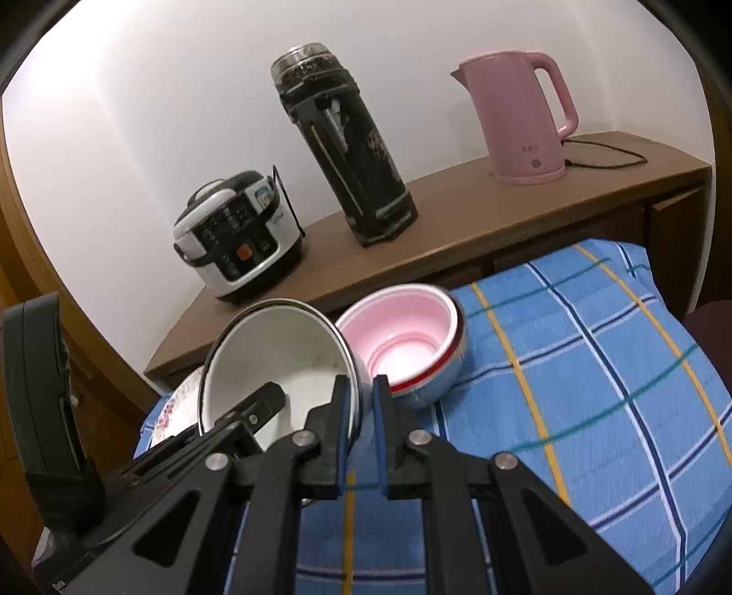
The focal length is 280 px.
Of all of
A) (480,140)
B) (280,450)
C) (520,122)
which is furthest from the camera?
(480,140)

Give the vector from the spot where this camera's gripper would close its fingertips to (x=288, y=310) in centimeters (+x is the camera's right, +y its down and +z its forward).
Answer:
(-3.8, -3.8, 1.6)

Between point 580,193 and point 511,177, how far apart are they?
12.9 cm

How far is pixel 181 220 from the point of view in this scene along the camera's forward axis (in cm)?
38.4

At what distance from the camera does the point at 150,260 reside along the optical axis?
0.61m

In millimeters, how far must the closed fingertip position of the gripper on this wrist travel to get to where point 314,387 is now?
42

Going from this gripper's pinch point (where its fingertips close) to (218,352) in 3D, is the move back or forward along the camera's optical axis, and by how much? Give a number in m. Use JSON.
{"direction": "forward", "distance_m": 0.023}

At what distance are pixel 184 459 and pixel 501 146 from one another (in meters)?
0.53

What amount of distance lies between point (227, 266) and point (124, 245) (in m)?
0.42

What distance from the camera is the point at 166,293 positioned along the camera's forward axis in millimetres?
646

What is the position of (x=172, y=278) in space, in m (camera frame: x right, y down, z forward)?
(-0.536, -0.099, 0.681)

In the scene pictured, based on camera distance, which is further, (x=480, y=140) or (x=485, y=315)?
(x=480, y=140)

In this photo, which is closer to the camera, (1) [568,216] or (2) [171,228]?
(1) [568,216]

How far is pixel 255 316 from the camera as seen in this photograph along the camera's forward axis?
0.503 ft

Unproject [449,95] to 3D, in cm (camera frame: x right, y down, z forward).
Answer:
(22.1, -52.3, 49.6)

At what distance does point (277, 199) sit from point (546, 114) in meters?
0.49

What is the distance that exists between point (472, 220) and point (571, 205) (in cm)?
14.9

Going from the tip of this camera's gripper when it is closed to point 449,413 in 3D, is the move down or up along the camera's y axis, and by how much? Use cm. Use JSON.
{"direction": "down", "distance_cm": 4.8}

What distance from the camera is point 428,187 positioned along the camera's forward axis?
545 millimetres

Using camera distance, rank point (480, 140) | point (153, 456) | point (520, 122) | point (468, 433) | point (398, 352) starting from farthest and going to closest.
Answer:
point (480, 140)
point (520, 122)
point (398, 352)
point (468, 433)
point (153, 456)

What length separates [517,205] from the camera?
33.0 centimetres

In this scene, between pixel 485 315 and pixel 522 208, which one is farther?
pixel 522 208

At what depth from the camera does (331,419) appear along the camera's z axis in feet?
0.30

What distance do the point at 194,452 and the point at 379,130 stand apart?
0.70 metres

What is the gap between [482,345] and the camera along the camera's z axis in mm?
248

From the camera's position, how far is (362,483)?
0.658 feet

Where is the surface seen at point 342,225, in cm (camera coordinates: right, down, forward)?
(-3.1, -18.7, 57.7)
